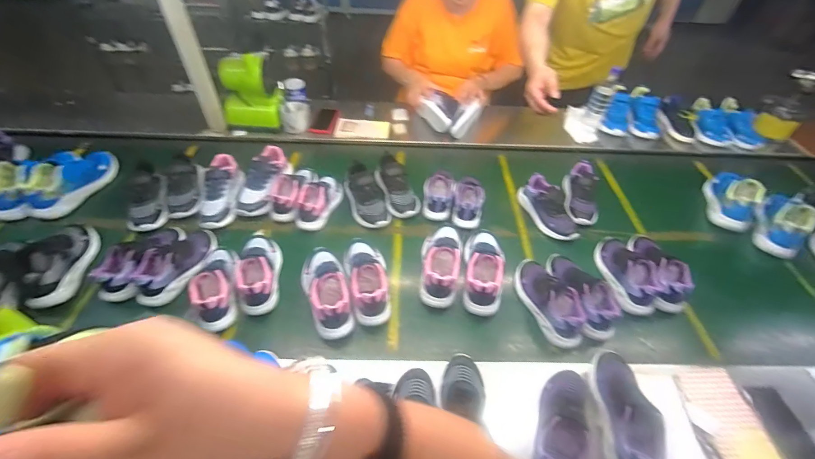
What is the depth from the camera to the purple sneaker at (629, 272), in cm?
85.8
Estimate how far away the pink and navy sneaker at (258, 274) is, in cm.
82.1
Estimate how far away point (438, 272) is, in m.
0.80
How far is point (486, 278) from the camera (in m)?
0.80
